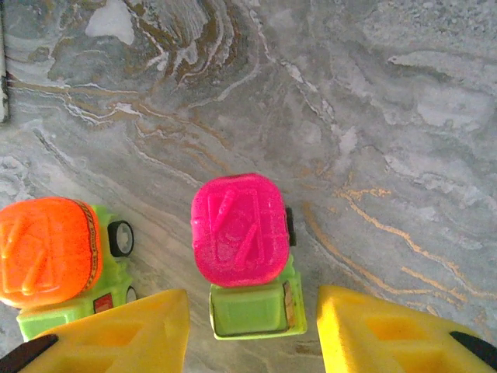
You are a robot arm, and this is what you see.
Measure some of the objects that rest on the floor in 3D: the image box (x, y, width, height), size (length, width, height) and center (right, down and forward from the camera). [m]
- pink and green toy truck: [191, 174, 116, 166], [0.046, 0.026, 0.033], [0.001, 0.021, 0.092] m

